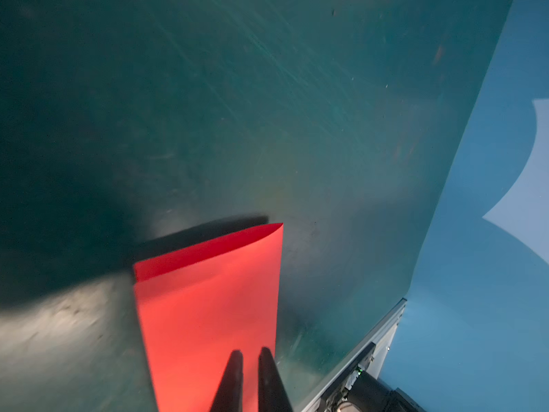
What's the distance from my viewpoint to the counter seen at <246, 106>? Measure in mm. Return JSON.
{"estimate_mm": 121}
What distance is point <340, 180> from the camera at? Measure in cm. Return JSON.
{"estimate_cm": 21.2}
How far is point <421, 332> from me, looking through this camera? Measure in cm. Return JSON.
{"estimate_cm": 64.3}
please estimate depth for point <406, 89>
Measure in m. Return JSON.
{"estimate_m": 0.254}
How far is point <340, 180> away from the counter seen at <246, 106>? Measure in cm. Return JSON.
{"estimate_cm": 12.0}
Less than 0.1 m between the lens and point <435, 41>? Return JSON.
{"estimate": false}
